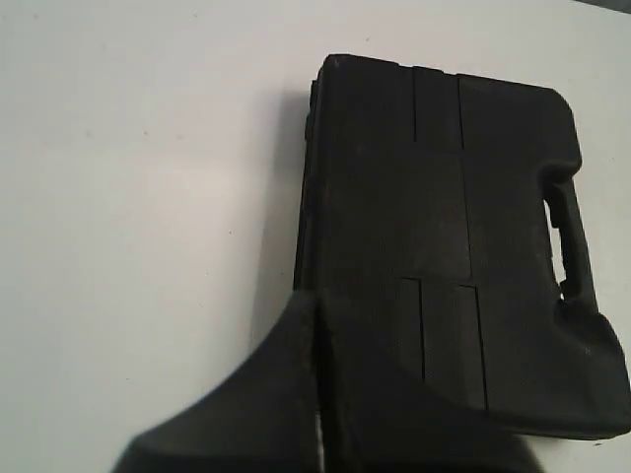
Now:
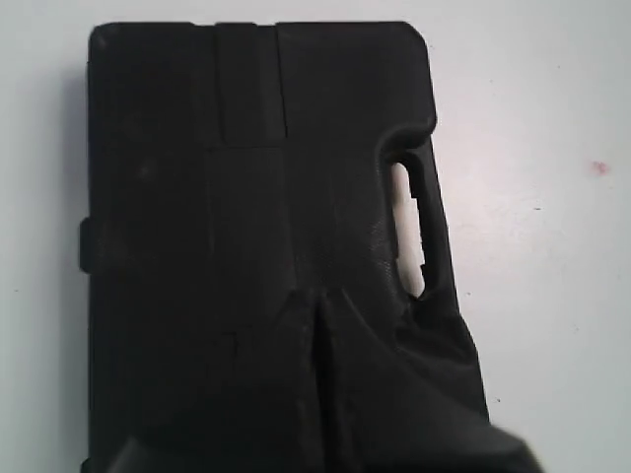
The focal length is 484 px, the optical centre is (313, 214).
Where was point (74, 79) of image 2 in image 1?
[290, 97]
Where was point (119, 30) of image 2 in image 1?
[347, 58]
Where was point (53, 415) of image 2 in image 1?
[238, 337]
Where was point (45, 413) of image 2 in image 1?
[232, 334]
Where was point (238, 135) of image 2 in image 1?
[427, 140]
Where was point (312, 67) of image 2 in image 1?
[484, 107]
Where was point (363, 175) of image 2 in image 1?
[523, 188]
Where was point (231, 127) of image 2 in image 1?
[423, 134]
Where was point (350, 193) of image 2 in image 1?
[513, 199]
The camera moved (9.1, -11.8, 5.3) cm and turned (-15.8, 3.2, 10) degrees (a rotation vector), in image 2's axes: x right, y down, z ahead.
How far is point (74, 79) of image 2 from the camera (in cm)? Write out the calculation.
Same point in image 1: (290, 97)
Lens distortion: small
Without the rotation = (290, 97) rotated by (15.8, -3.2, -10) degrees = (224, -50)
Disparity in x = 224 - 74 = 150 px
Pixels from centre = 224 - 313 = -89 px
Depth = (focal length * move right - pixels from centre * move ahead) / disparity = (484 * 9.1 - (-89) * 5.3) / 150 = (4404.4 - (-471.7)) / 150 = 4876.1 / 150 = 32.5 cm
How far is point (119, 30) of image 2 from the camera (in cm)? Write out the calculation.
Same point in image 1: (347, 58)
Lens distortion: small
Without the rotation = (347, 58) rotated by (15.8, -3.2, -10) degrees = (278, -109)
Disparity in x = 278 - 119 = 159 px
Pixels from centre = 278 - 313 = -35 px
Depth = (focal length * move right - pixels from centre * move ahead) / disparity = (484 * 9.1 - (-35) * 5.3) / 159 = (4404.4 - (-185.5)) / 159 = 4589.9 / 159 = 28.9 cm
